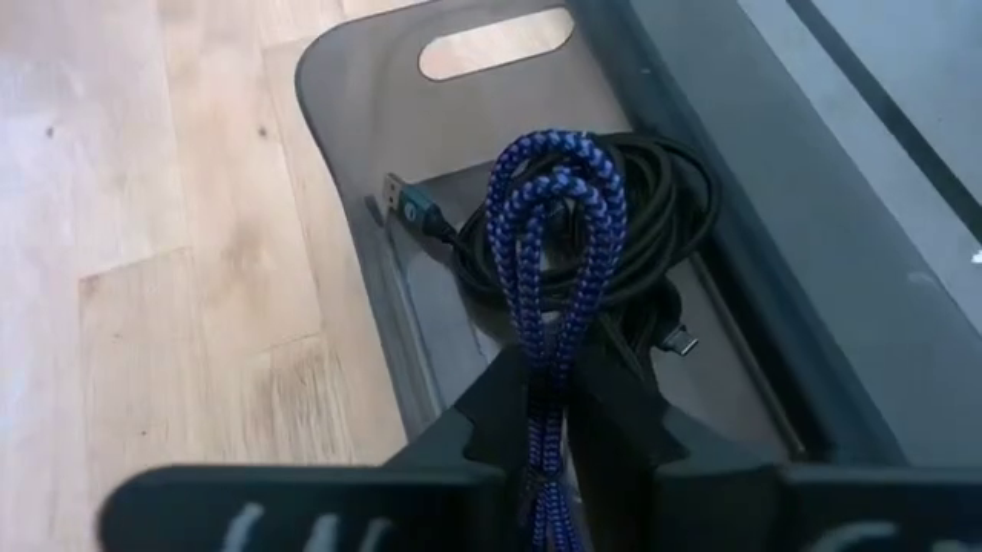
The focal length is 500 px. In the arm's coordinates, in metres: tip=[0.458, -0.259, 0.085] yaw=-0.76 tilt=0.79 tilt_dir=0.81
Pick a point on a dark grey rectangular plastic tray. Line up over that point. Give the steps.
Dark grey rectangular plastic tray: pixel (353, 92)
Where the gripper would land: (540, 362)
Gap right in the image ≈ -0.055 m
Gap up in the image ≈ 0.091 m
Image right, in the arm's axes = (cos(yaw), sin(yaw)) = (cos(-0.76), sin(-0.76)) = (0.725, -0.689)
Image up, in the arm's axes = (-sin(yaw), cos(yaw)) = (0.689, 0.725)
Move = gap right × image right + gap up × image up = -0.055 × (0.725, -0.689) + 0.091 × (0.689, 0.725) = (0.023, 0.104) m
New position = tip + move = (0.458, -0.259) + (0.023, 0.104) = (0.481, -0.155) m
Distance to move = √(0.023² + 0.104²) = 0.107 m
Lined up already (within 0.02 m)? 0.107 ≥ 0.02, so no
